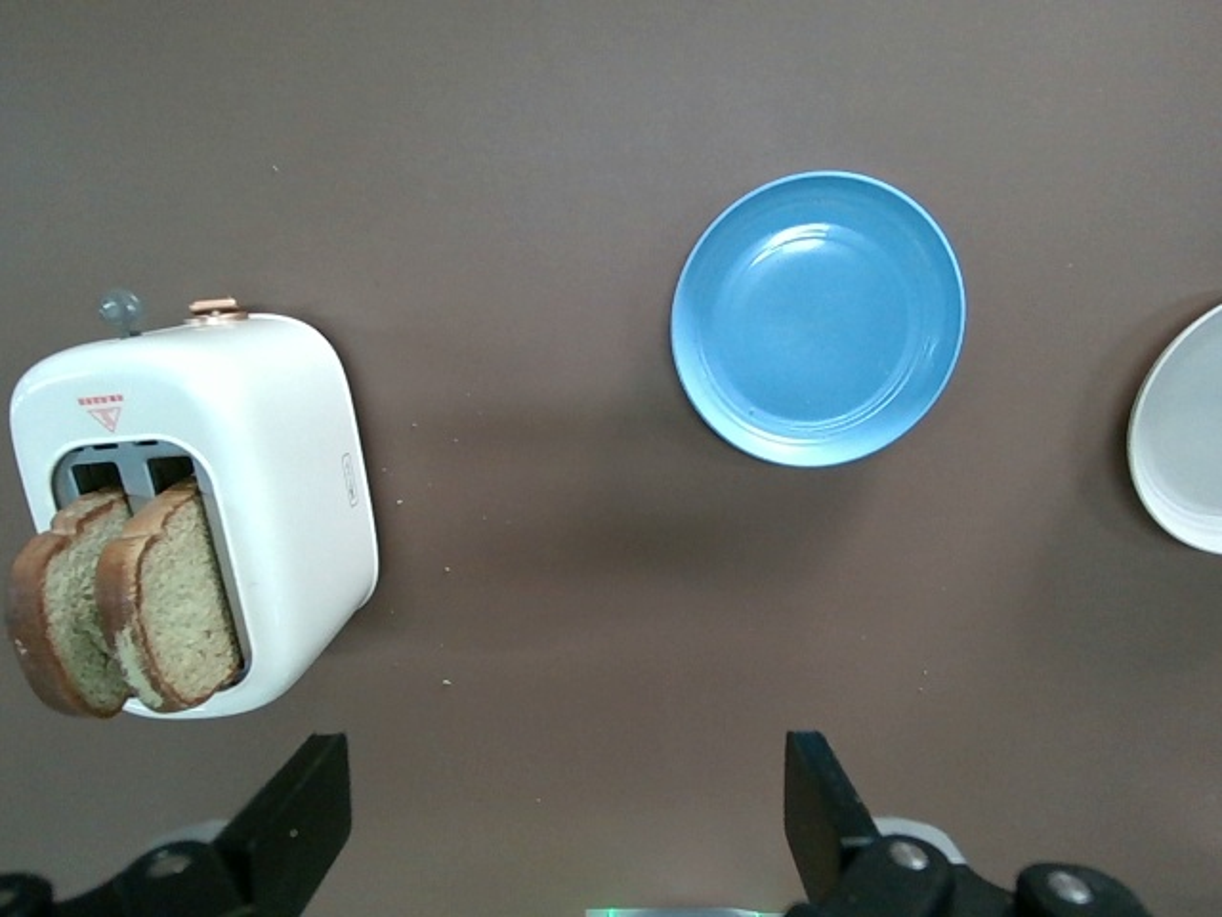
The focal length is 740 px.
If the gripper is at the image centre, which way, left or right, must it move in the image to get away from the toaster?
right

Going by the picture, should the toaster be shifted left or right to make it less off-centre?
right

